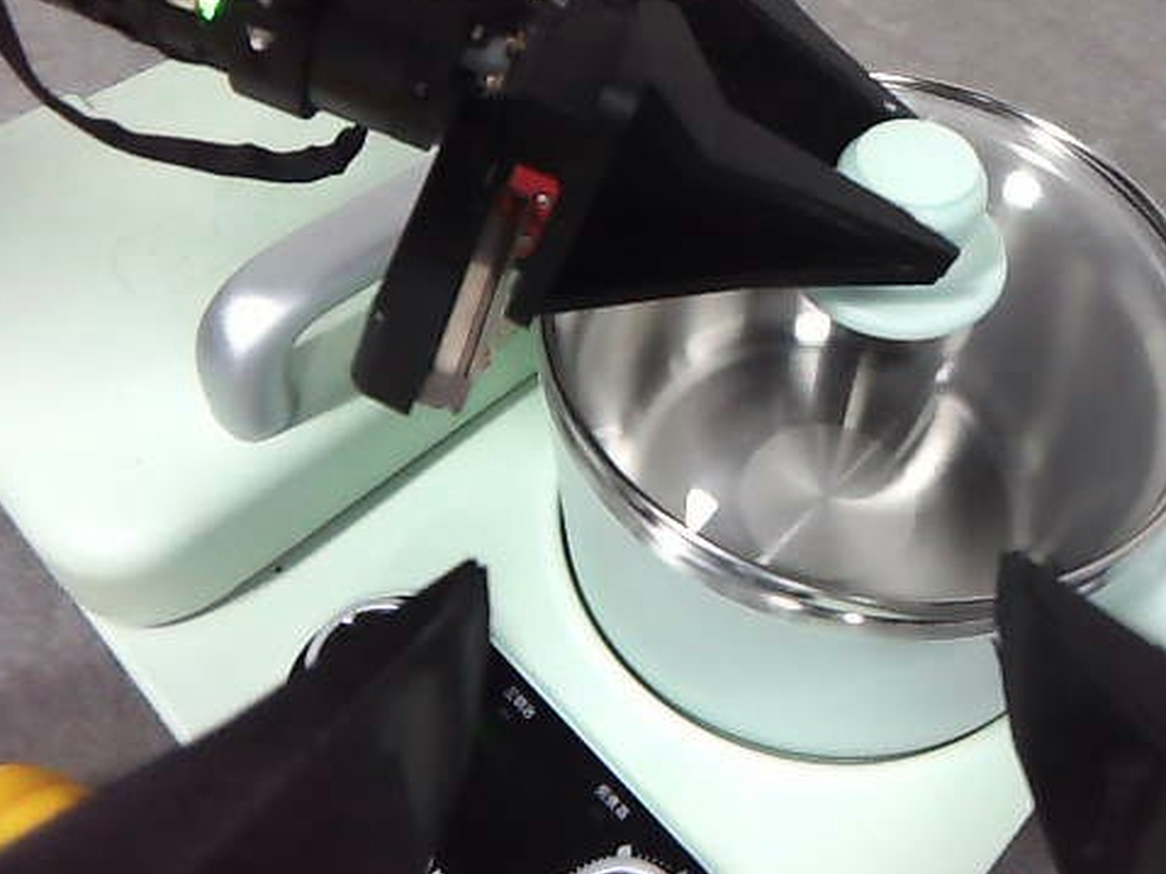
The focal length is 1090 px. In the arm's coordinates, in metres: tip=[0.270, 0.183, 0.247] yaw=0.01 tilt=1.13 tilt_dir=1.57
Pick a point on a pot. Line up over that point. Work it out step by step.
Pot: pixel (770, 456)
Where the gripper would land: below the image
Error right in the image ~ 0.011 m
Error up in the image ~ 0.125 m
Image right, in the arm's axes = (cos(yaw), sin(yaw)) = (cos(0.01), sin(0.01)) = (1.000, 0.010)
Image up, in the arm's axes = (-sin(yaw), cos(yaw)) = (-0.010, 1.000)
Move = error right * image right + error up * image up = 0.011 * (1.000, 0.010) + 0.125 * (-0.010, 1.000) = (0.010, 0.125) m
Target = tip + move = (0.270, 0.183) + (0.010, 0.125) = (0.280, 0.308) m
Distance to move = sqrt(0.010**2 + 0.125**2) = 0.125 m
Lined up already (within 0.02 m)? 0.125 >= 0.02, so no
